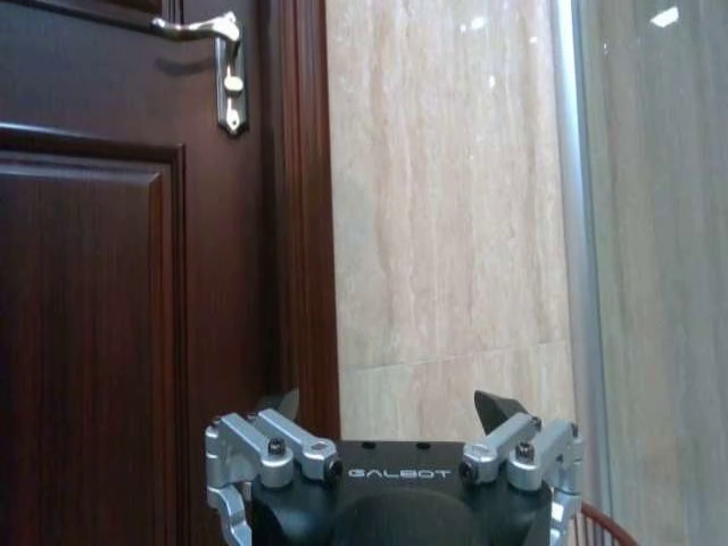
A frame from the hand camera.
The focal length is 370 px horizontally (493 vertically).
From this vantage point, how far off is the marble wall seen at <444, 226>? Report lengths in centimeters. 63.4 cm
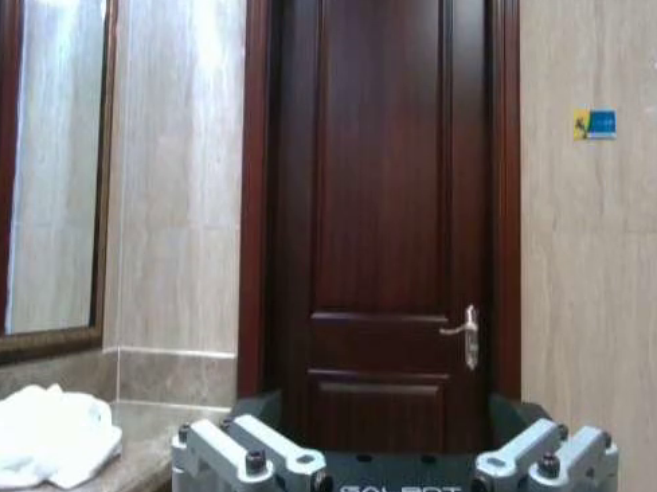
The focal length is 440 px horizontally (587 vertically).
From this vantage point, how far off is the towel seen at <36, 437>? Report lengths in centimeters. 85.3 cm
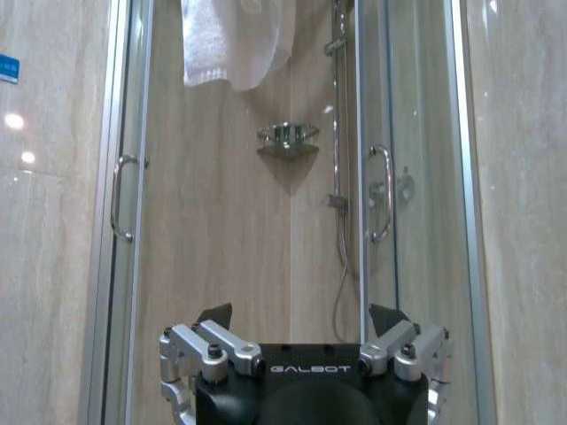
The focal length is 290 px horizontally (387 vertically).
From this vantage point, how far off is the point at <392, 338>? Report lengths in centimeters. 15.0 cm
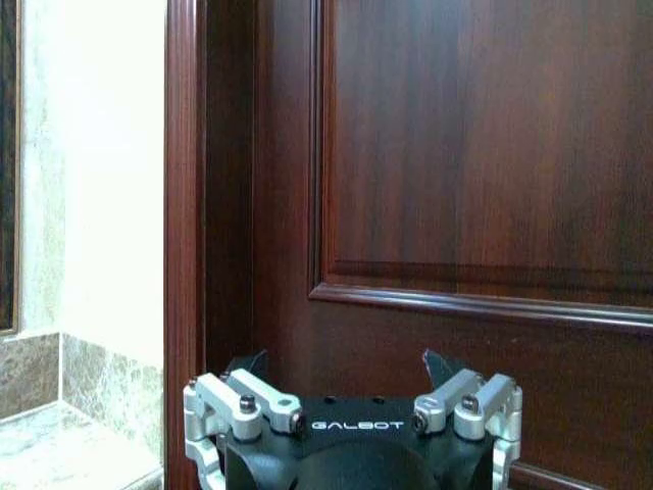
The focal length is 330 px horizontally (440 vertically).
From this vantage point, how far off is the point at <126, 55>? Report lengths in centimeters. 65.0 cm
